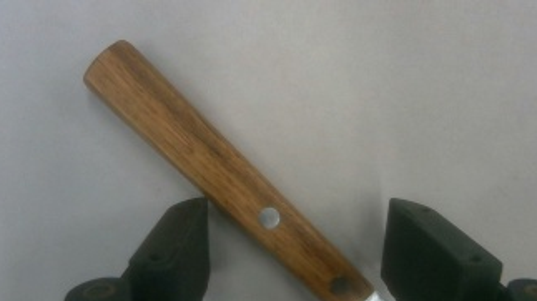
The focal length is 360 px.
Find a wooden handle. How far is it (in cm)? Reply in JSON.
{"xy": [120, 78], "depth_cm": 9.4}
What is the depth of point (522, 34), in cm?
11.2
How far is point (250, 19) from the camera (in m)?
0.105
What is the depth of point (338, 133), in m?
0.110
